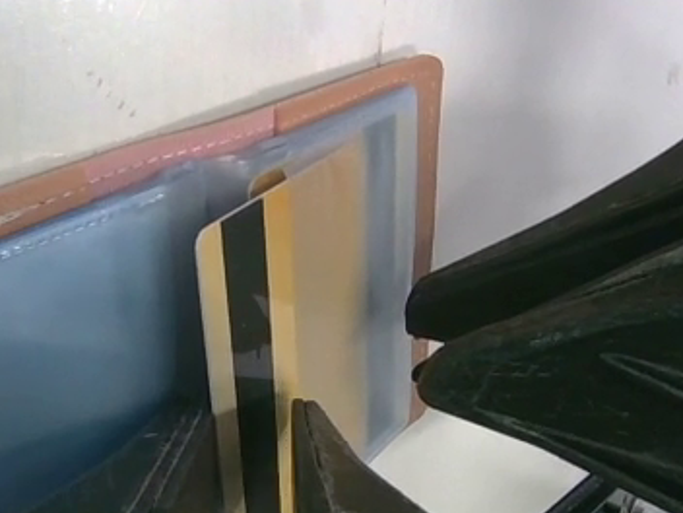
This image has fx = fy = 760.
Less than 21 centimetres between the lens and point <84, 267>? yep
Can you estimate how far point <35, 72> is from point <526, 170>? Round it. about 18 centimetres
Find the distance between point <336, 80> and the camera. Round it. about 17 centimetres
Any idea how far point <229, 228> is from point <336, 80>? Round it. about 5 centimetres
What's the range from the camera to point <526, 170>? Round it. about 26 centimetres
